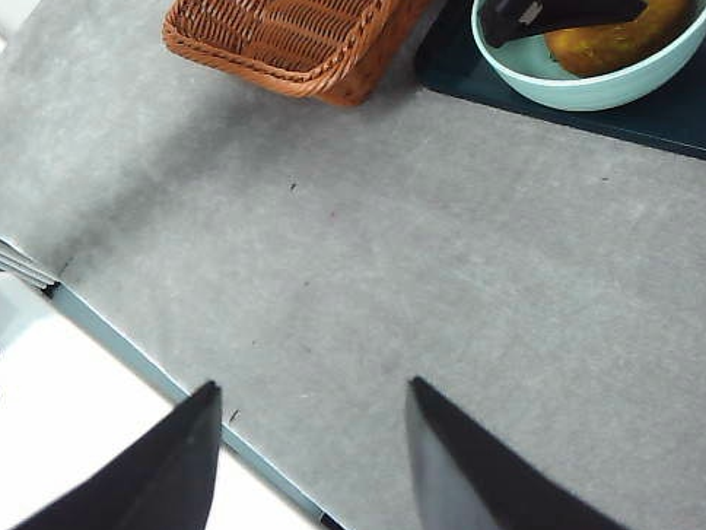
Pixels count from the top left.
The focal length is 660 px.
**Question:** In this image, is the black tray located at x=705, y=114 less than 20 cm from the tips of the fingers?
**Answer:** no

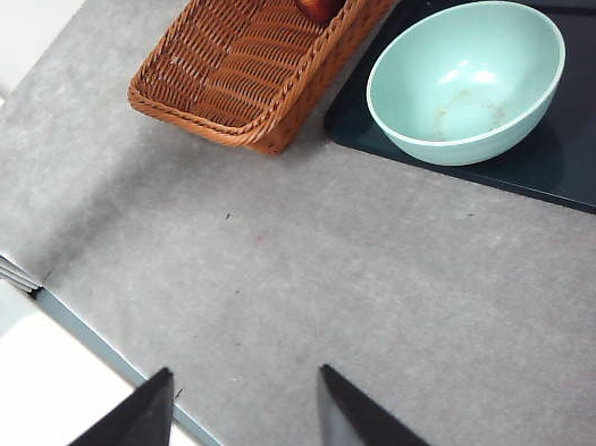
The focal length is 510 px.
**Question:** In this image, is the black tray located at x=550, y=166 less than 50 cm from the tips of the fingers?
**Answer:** yes

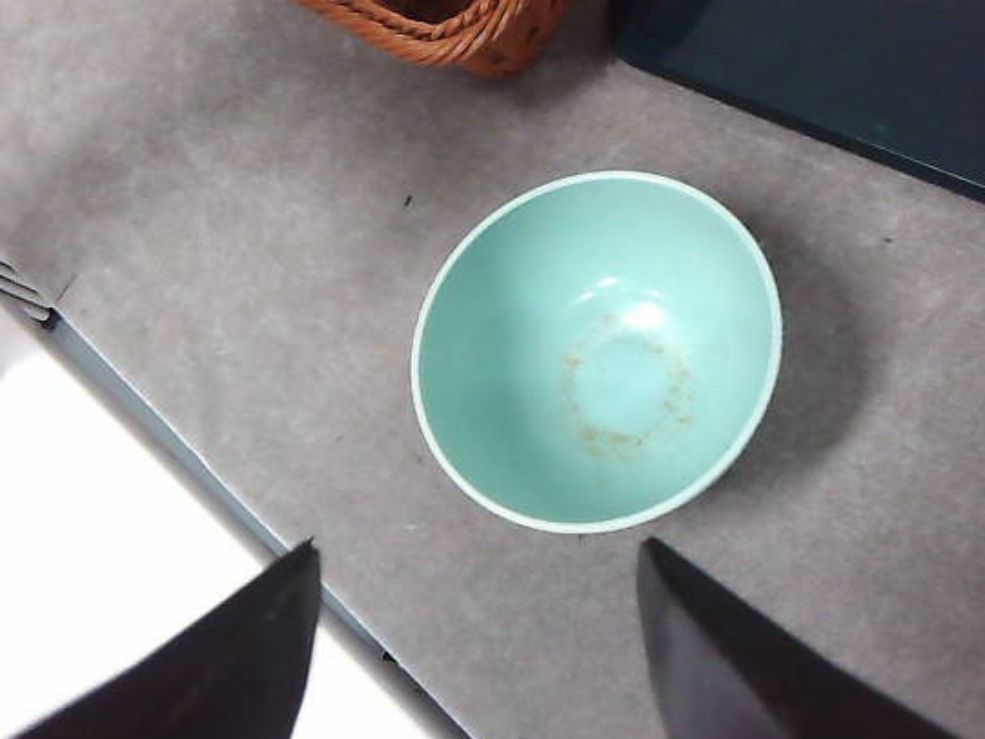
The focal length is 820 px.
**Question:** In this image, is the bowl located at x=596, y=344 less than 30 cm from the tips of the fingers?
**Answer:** yes

